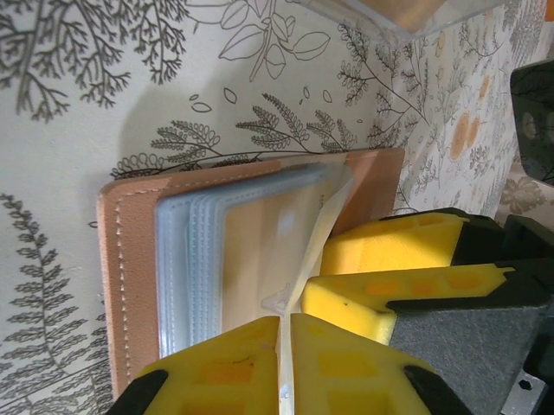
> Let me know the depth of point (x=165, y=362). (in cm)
About 6.7 centimetres.
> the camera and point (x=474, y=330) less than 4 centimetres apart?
No
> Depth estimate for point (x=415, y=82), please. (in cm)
Estimated at 18.6 centimetres.
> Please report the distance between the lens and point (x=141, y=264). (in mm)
Approximately 84 millimetres.
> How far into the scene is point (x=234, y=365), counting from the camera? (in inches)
2.6 inches.
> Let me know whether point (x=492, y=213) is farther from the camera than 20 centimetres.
Yes
